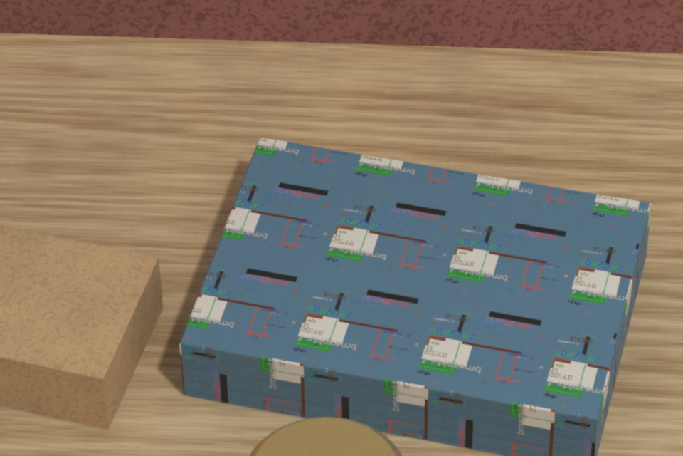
Input: Looking at this photo, what's the depth of the box located at (x=418, y=301) in m? Answer in a sentence.
Output: The box located at (x=418, y=301) sits about 1.42 m away.
Input: Looking at this photo, what's the depth of pixel (x=272, y=446) in m? Answer in a sentence.
Output: Pixel (x=272, y=446) sits about 1.26 m away.
Input: Looking at this photo, what's the depth of pixel (x=645, y=33) in m? Answer in a sentence.
Output: Pixel (x=645, y=33) sits about 1.74 m away.
Input: Looking at this photo, what's the depth of pixel (x=615, y=91) in m? Answer in a sentence.
Output: Pixel (x=615, y=91) sits about 1.58 m away.
Input: Looking at this photo, what's the depth of pixel (x=453, y=54) in m? Answer in a sentence.
Output: Pixel (x=453, y=54) sits about 1.60 m away.
Input: Looking at this photo, what's the depth of pixel (x=506, y=419) in m? Answer in a sentence.
Output: Pixel (x=506, y=419) sits about 1.38 m away.
Input: Please determine how far apart pixel (x=506, y=419) and the box located at (x=418, y=301) are. Report lengths in m. Tell me briefly.
Output: roughly 0.08 m
Input: Quick one: depth of pixel (x=393, y=369) in m? Tell me briefly.
Output: Roughly 1.39 m.
